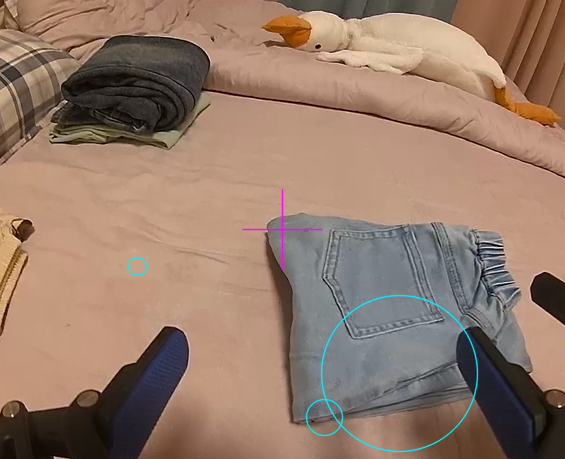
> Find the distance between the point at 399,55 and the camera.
704 mm
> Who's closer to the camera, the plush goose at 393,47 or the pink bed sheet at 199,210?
The pink bed sheet
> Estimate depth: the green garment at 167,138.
449 mm
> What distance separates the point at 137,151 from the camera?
431 mm
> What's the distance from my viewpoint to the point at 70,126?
429 mm
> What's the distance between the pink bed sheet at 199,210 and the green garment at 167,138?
165 mm
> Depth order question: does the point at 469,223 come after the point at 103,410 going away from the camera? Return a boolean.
True
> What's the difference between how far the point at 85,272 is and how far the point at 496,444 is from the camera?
91 mm
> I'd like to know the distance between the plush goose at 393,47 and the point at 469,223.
563 mm
